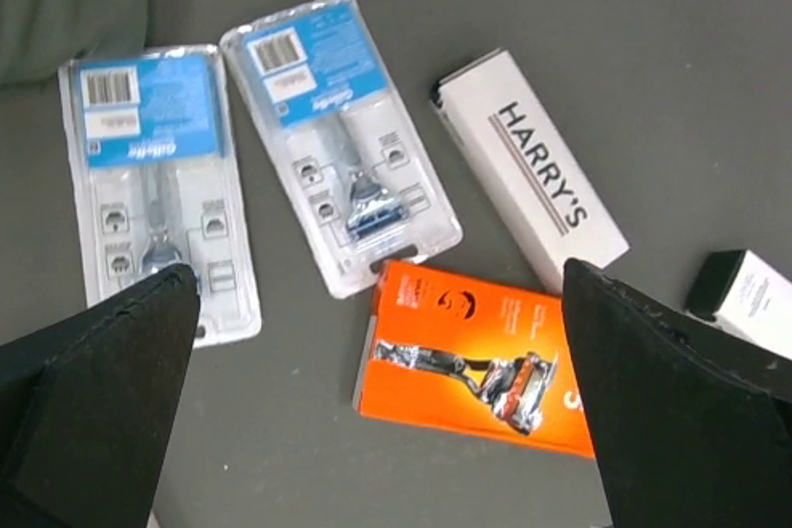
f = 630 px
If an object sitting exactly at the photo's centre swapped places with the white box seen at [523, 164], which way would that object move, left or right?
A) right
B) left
A
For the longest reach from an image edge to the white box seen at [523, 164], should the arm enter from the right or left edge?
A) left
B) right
A
